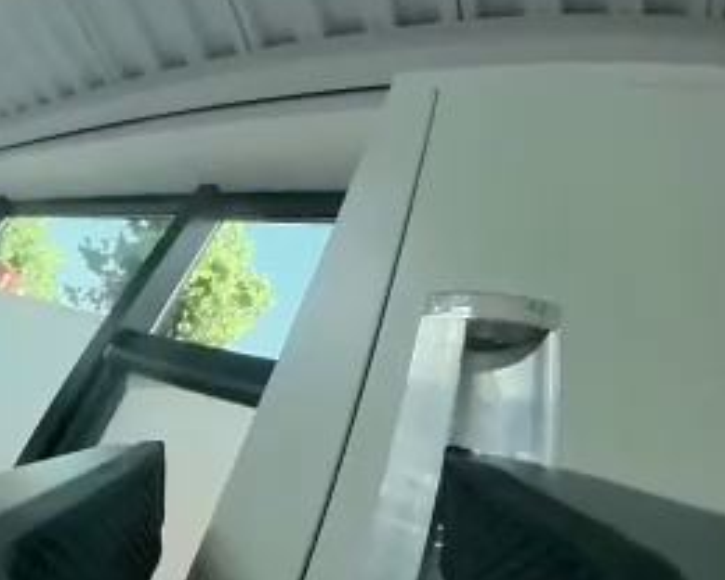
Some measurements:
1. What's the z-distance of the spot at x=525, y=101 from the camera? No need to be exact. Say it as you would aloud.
Twenty-one centimetres
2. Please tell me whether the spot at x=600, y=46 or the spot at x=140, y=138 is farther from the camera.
The spot at x=140, y=138
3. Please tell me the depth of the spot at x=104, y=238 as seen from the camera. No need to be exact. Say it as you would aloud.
One hundred fifty-four centimetres
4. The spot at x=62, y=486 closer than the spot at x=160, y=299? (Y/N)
Y
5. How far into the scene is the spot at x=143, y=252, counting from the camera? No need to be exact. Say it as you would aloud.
One hundred forty-one centimetres
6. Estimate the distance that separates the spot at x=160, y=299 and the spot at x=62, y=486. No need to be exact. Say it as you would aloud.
One hundred thirty centimetres
